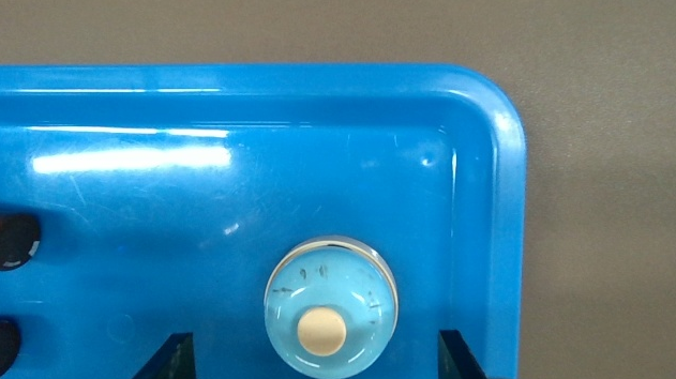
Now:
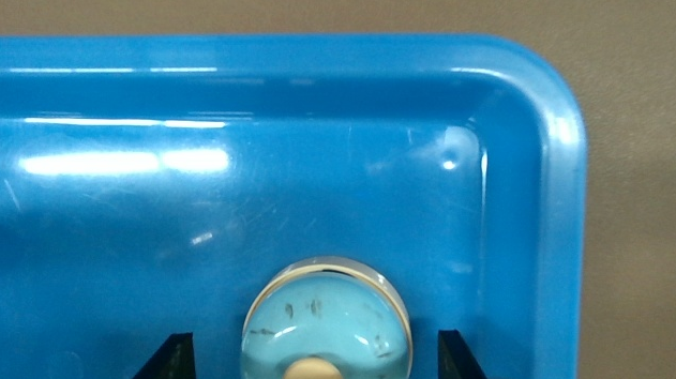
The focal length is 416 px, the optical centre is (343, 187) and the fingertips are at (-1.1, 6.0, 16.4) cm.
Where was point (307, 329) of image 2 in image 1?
[316, 287]
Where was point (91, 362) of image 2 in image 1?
[141, 322]
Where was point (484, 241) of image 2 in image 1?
[454, 222]
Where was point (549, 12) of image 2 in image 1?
[505, 41]
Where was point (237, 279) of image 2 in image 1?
[260, 253]
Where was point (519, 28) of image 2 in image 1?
[481, 53]
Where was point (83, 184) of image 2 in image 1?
[132, 179]
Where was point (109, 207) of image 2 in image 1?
[156, 198]
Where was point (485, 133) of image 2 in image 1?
[453, 137]
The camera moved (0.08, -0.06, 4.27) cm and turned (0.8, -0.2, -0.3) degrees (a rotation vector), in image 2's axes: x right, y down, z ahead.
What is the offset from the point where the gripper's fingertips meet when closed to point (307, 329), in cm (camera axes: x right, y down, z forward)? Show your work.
Same point in image 1: (316, 287)
Lens distortion: small
Corrected for the turn = (316, 287) rotated by (-0.8, 0.2, 0.3) degrees = (317, 293)
Shift in y = 293 - 329 = -36 px
Pixels from centre = 293 - 187 = 106 px
Depth = (focal length · move down - pixels from centre · move ahead) / shift = (416 · (-0.06) - 106 · 4.27) / (-36) = (-24.96 - 452.62) / (-36) = -477.58 / (-36) = 13.3 cm
Right of the camera = (x - centre x) · depth / focal length = (307 - 343) · 13.3 / 416 = -1.2 cm
Down from the camera = (y - centre y) · depth / focal length = (329 - 187) · 13.3 / 416 = 4.5 cm
From the fingertips = (right, down, depth) - fingertips = (-1.2, 4.5, 13.3) - (-1.1, 6.0, 16.4) = (-0.1, -1.5, -3.1) cm
Between the fingers? maybe
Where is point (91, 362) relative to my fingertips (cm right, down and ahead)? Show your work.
Same point in image 1: (141, 322)
Lens distortion: small
Corrected for the turn = (141, 322) rotated by (-0.8, 0.2, 0.3) degrees = (141, 327)
Shift in x = 141 - 91 = 50 px
Pixels from centre = 141 - 343 = -202 px
Depth = (focal length · move right - pixels from centre · move ahead) / shift = (416 · 0.08 - (-202) · 4.27) / 50 = (33.28 - (-862.54)) / 50 = 895.82 / 50 = 17.9 cm
Right of the camera ≈ -11.0 cm
Down from the camera ≈ 7.6 cm
From the fingertips = (right, down, depth) - fingertips = (-11.0, 7.6, 17.9) - (-1.1, 6.0, 16.4) = (-9.9, 1.6, 1.5) cm
Between the fingers? no
